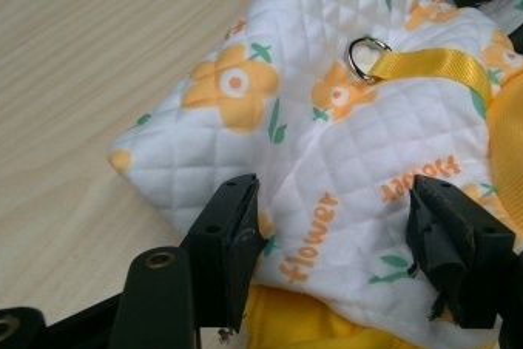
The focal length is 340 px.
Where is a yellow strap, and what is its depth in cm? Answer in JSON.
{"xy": [449, 64], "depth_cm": 11.6}
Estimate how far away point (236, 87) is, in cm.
9.8
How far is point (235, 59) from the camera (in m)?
0.101
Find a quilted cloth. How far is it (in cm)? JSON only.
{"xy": [269, 113], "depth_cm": 10.2}
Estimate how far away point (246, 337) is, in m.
0.093
